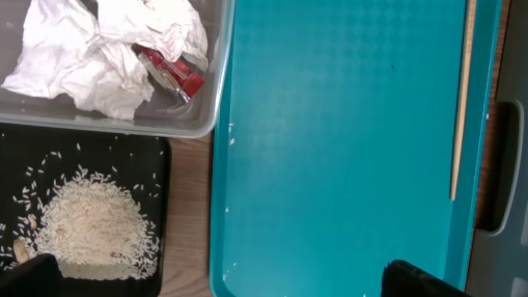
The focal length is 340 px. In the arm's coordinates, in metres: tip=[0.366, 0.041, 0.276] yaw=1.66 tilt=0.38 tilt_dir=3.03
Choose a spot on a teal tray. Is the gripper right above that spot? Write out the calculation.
Teal tray: pixel (331, 206)
Where the gripper would land: (202, 161)
Error right in the picture ~ 0.149 m
Error up in the picture ~ -0.051 m
Picture right, in the arm's axes = (cos(yaw), sin(yaw)) = (cos(1.66), sin(1.66)) = (-0.089, 0.996)
Picture up, in the arm's axes = (-sin(yaw), cos(yaw)) = (-0.996, -0.089)
Move = error right * picture right + error up * picture up = 0.149 * (-0.089, 0.996) + (-0.051) * (-0.996, -0.089) = (0.038, 0.153) m
Target = tip + move = (0.366, 0.041) + (0.038, 0.153) = (0.404, 0.194) m
Length of the move = sqrt(0.038**2 + 0.153**2) = 0.158 m
Lined up (within 0.02 m)? 0.158 >= 0.02, so no
